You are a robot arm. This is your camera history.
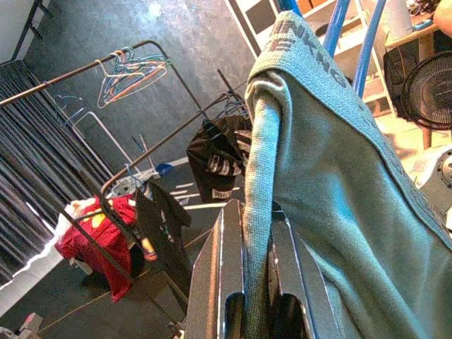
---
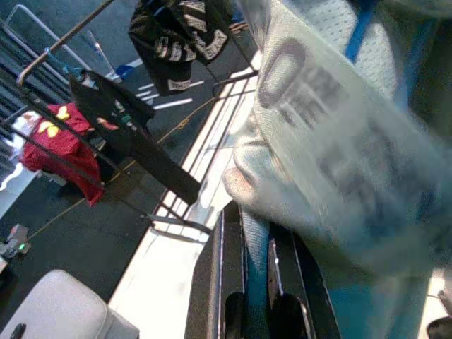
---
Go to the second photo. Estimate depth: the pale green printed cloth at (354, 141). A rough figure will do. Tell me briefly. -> 3 inches, roughly.
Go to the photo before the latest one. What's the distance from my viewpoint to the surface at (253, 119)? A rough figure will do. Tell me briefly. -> Somewhere near 4 inches.
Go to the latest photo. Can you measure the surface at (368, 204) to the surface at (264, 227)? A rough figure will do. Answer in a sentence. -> I get 1 inch.
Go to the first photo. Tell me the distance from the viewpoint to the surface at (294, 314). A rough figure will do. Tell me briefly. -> Estimated at 3 inches.
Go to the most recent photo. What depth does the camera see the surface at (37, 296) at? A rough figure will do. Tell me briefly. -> Approximately 34 inches.
